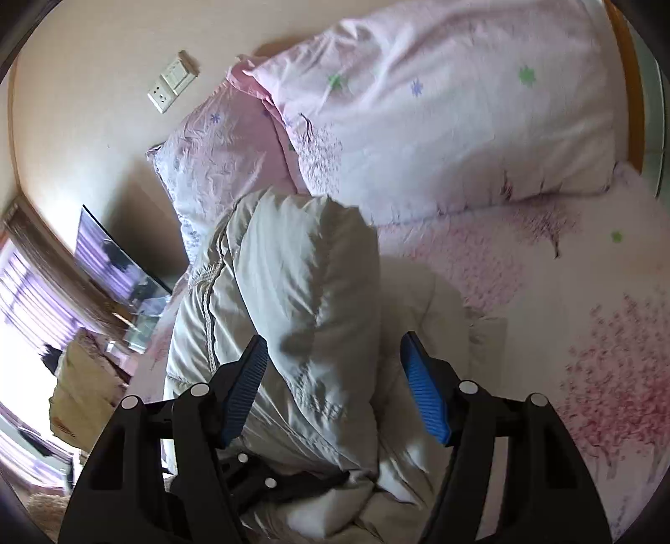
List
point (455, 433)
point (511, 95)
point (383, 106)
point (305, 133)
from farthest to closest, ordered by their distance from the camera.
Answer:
point (305, 133) → point (383, 106) → point (511, 95) → point (455, 433)

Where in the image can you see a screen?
(113, 263)

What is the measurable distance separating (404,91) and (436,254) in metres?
0.219

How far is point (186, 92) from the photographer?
0.398 meters

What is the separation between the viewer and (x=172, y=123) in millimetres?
460

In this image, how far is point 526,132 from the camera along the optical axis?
0.676 feet

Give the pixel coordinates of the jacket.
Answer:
(293, 293)

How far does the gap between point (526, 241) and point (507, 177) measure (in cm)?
9.2

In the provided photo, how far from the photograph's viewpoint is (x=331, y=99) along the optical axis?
300 millimetres

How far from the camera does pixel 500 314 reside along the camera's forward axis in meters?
0.220

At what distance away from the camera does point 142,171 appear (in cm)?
57.8

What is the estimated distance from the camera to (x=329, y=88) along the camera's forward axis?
11.24 inches

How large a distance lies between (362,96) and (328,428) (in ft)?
1.163

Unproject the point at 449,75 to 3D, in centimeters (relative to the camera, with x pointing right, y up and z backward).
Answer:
(12.9, 22.3, -20.1)

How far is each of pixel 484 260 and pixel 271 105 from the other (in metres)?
0.436

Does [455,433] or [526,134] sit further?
[526,134]

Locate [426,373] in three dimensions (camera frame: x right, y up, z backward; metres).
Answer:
(0.034, -0.036, -0.084)

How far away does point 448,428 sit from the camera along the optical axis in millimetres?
61

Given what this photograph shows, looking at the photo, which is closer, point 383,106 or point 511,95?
point 511,95
